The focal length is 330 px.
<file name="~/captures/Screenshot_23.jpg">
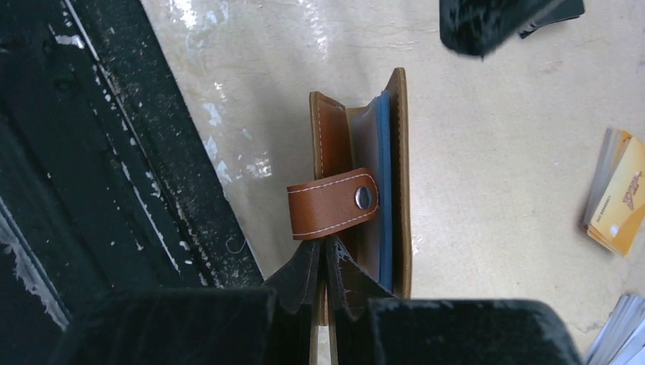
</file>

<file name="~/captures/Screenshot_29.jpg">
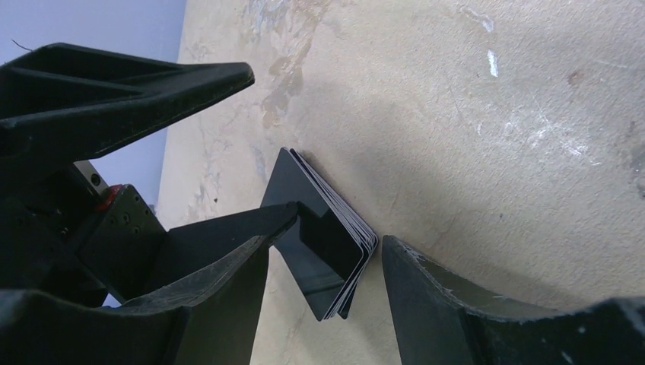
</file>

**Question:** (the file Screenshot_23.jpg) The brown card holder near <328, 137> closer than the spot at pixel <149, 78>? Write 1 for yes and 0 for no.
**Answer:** 1

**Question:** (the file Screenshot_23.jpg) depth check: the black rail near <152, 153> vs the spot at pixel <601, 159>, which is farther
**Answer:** The spot at pixel <601, 159>

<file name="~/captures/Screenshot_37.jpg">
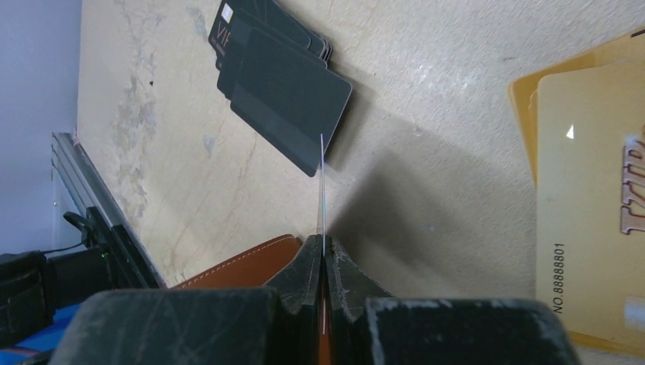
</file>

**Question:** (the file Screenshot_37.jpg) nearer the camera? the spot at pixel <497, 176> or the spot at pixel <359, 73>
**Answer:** The spot at pixel <497, 176>

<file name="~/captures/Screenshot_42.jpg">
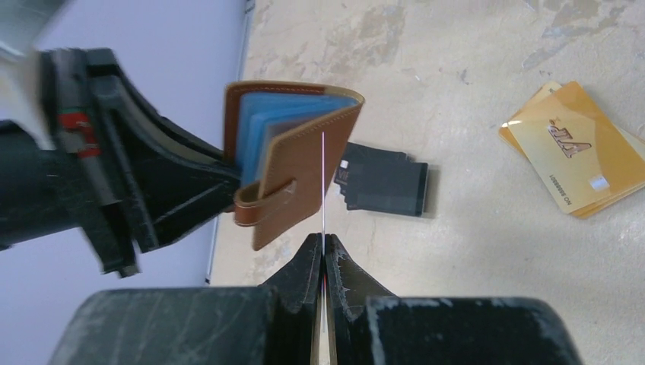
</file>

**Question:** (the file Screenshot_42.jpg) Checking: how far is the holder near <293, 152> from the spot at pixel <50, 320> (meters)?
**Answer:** 0.634 meters

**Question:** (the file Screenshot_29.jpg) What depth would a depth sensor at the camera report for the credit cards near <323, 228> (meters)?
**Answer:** 0.170 meters

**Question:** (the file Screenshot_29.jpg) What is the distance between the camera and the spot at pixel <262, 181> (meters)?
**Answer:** 0.251 meters

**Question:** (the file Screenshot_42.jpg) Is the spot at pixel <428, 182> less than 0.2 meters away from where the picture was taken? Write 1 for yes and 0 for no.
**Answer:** 0

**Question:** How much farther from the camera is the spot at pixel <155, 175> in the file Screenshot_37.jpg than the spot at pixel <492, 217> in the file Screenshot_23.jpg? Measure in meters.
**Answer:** 0.094 meters

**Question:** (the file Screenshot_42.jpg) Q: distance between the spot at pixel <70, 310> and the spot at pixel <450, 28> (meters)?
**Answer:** 0.727 meters

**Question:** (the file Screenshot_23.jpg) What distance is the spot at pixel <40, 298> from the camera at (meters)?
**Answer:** 0.149 meters

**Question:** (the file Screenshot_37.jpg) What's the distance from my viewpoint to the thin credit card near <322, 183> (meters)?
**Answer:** 0.192 meters

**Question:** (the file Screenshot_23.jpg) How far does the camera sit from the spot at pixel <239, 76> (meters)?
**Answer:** 0.181 meters

